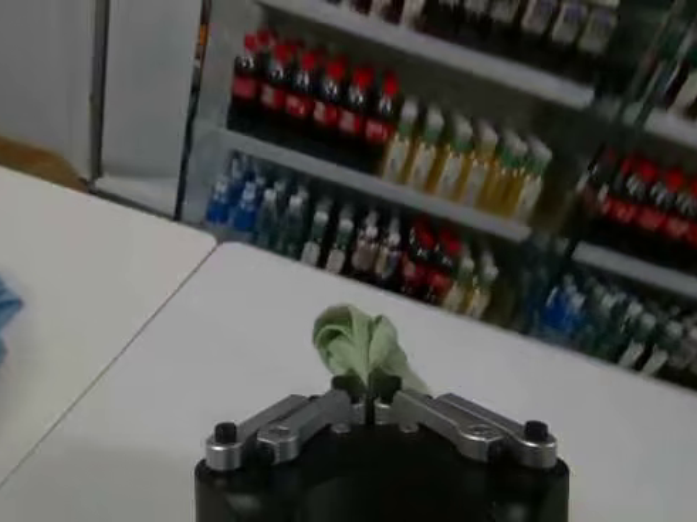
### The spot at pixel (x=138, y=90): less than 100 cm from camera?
Nope.

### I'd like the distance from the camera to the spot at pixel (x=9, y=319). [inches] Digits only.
15.0

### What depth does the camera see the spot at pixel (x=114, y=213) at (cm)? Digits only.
55.2

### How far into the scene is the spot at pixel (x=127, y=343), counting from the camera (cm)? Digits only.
39.4

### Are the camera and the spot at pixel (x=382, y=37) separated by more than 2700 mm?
Nope.

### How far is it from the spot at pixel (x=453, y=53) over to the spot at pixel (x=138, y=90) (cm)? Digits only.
132.6

